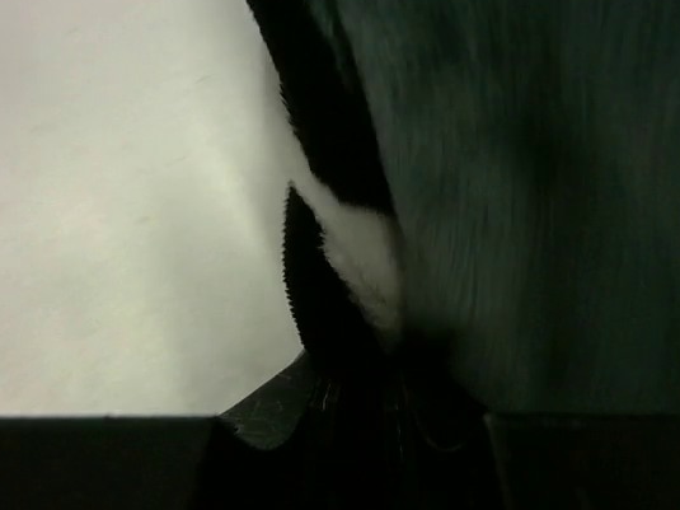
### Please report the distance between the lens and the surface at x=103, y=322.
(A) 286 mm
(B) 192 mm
(A)

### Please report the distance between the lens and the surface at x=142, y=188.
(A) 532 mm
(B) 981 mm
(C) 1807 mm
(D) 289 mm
(D)

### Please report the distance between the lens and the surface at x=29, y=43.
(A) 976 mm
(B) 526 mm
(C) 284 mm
(C)

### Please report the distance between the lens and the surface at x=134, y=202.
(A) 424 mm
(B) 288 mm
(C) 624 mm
(B)

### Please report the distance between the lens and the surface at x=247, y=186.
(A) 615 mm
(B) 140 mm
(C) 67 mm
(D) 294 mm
(D)

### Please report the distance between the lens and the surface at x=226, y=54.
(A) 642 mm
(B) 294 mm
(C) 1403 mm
(B)

